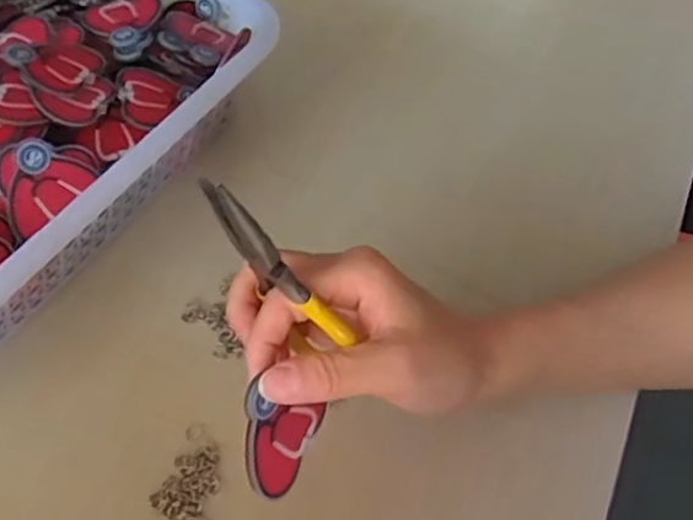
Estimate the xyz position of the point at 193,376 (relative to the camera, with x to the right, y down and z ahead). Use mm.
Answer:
(-82, 61, 376)

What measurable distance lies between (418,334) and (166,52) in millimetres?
258

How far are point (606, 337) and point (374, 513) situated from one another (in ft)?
0.462

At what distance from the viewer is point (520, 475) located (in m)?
0.382

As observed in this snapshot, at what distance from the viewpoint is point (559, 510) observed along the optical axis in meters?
0.379

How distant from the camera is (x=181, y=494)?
13.24 inches

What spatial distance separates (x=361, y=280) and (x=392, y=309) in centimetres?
1.7

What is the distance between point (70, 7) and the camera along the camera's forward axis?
0.456m

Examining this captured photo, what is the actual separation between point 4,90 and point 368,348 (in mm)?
249

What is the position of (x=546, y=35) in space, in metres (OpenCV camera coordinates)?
(0.182, -0.208, 0.660)

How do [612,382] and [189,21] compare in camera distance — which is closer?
[612,382]

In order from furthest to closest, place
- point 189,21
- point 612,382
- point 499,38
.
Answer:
point 499,38 > point 189,21 > point 612,382

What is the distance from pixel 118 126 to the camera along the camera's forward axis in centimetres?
39.2

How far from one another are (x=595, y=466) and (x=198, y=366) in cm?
21.0

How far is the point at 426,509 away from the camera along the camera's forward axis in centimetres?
37.1

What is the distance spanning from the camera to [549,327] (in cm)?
33.7

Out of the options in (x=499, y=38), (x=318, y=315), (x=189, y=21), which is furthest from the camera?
(x=499, y=38)

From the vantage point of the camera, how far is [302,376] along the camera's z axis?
10.97 inches

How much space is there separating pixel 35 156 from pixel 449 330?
0.741 ft

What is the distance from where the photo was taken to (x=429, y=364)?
28.7 cm

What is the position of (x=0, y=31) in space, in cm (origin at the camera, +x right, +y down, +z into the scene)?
(-22.4, -14.8, 43.0)

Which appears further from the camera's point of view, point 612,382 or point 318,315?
point 612,382
